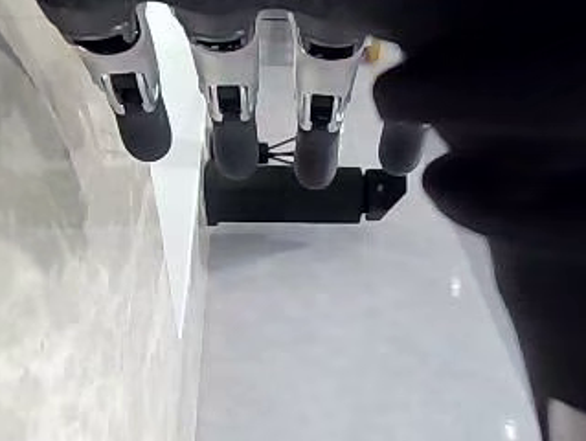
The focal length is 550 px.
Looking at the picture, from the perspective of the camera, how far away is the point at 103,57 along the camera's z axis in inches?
4.89

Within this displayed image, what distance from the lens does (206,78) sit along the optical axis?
0.148 metres

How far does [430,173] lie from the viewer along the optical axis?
0.222ft

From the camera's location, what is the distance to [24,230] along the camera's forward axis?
0.413 feet

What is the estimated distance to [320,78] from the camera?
14.5cm

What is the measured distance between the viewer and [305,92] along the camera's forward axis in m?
0.153

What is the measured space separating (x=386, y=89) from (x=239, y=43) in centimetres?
7.7

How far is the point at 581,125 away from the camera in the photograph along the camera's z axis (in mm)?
51

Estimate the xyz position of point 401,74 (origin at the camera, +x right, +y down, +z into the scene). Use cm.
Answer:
(1.2, -1.7, 6.4)

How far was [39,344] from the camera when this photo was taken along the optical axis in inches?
5.15

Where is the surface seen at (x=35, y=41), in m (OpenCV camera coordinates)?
(-0.063, -0.044, 0.139)

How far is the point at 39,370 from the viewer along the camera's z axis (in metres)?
0.130

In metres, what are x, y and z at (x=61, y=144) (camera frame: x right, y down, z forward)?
(-0.064, -0.021, 0.154)

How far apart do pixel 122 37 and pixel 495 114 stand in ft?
0.294
